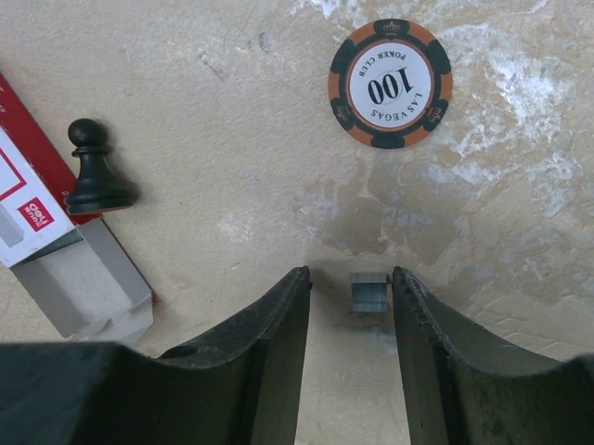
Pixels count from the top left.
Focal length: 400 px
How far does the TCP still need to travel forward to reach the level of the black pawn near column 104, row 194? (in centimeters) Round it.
Looks like 2 centimeters.

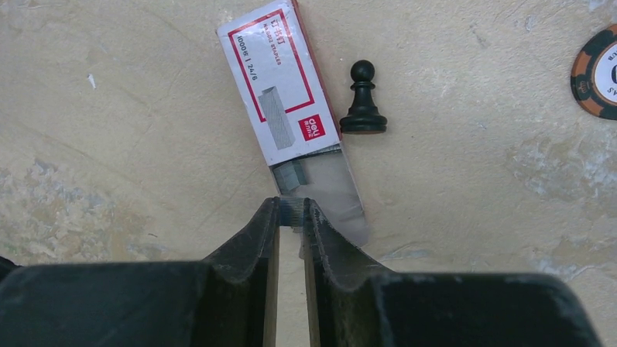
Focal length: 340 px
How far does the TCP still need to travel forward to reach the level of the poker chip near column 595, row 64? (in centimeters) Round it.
Looks like 4 centimeters.

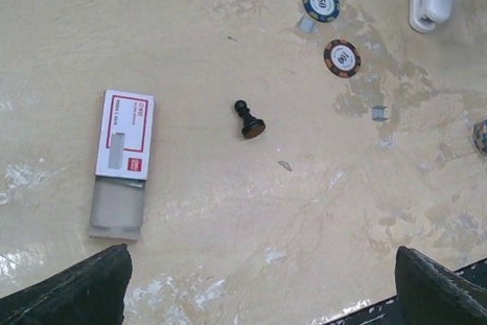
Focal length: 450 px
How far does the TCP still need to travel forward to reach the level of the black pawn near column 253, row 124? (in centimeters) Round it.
Looks like 21 centimeters.

